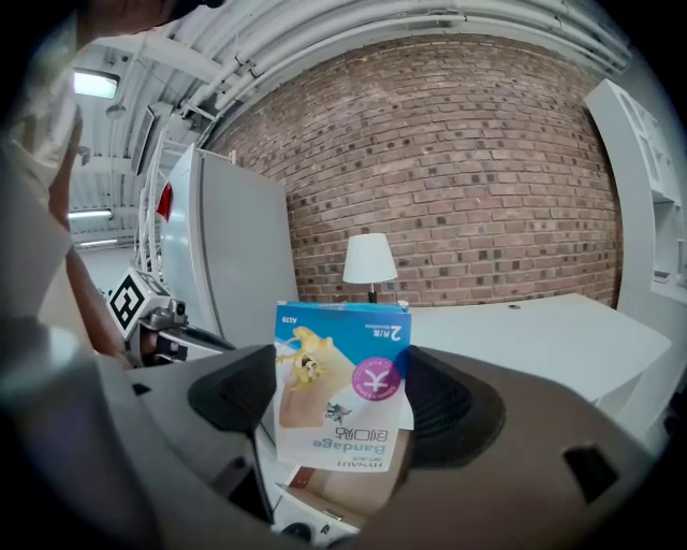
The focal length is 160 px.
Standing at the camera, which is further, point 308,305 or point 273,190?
point 273,190

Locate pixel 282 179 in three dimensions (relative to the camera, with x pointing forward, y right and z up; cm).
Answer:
(97.6, -40.0, 61.9)

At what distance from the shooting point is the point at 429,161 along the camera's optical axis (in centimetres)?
64.1

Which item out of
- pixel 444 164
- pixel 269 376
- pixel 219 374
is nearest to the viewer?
pixel 219 374

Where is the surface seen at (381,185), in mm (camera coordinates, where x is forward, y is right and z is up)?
(752, 200, 436)

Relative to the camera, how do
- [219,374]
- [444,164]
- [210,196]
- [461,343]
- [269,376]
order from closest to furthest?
[219,374] < [269,376] < [461,343] < [210,196] < [444,164]

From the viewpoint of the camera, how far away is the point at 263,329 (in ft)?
2.274

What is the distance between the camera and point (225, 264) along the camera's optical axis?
54.9 cm

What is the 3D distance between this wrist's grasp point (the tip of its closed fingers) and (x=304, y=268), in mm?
926

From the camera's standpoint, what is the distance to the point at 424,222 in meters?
0.704

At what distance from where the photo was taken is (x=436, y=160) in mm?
629

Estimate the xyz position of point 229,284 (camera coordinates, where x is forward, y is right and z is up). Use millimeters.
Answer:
(557, -441, -50)

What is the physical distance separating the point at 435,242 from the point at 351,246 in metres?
0.416

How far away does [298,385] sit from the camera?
0.271 ft

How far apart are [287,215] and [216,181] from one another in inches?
17.78

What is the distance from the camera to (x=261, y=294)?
2.312ft

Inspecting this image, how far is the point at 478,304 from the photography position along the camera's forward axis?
647 mm

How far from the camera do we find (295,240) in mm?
998

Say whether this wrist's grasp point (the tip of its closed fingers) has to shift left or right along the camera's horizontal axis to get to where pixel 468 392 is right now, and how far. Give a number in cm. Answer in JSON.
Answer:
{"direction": "right", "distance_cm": 4.8}

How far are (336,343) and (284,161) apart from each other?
1.234 m

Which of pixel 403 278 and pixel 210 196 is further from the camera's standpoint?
pixel 403 278

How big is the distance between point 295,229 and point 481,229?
101.6cm

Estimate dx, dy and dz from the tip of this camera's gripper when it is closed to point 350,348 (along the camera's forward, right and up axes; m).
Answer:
(-0.020, 0.012, 0.009)

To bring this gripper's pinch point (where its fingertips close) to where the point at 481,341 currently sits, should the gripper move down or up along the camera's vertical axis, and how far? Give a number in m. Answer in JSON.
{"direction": "down", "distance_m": 0.169}

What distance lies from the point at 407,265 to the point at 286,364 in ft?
2.529

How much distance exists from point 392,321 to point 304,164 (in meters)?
1.103

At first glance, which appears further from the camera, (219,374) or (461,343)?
(461,343)
